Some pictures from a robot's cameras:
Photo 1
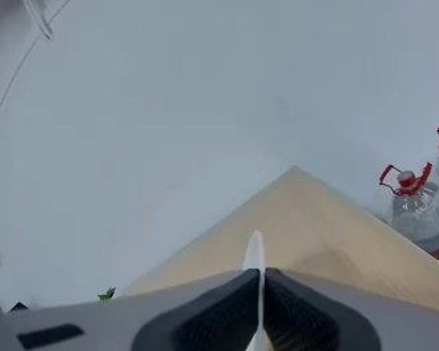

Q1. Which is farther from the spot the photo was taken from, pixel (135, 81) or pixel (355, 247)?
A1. pixel (135, 81)

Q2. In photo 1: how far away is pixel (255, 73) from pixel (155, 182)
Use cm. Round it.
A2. 58 centimetres

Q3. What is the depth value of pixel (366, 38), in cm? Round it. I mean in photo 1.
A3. 56 centimetres

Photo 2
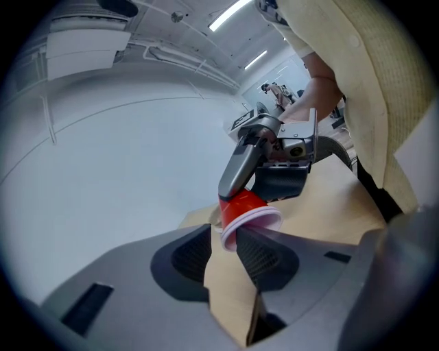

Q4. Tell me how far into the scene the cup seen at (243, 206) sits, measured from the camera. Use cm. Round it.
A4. 10 centimetres

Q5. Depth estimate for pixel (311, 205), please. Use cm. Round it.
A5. 21 centimetres

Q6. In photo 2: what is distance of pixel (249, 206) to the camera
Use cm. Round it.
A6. 9 centimetres

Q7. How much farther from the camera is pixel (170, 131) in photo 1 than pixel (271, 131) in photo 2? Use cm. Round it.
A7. 66 centimetres

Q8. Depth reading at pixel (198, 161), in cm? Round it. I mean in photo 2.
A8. 123 centimetres

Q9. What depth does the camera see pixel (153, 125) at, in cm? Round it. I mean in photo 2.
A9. 99 centimetres

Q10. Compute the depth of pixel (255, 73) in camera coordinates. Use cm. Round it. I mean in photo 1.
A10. 68 centimetres

